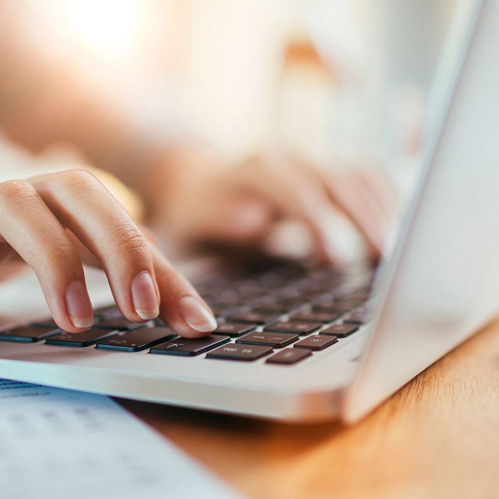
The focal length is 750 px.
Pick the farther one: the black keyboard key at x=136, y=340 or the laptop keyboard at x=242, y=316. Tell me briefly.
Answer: The laptop keyboard, I'd say.
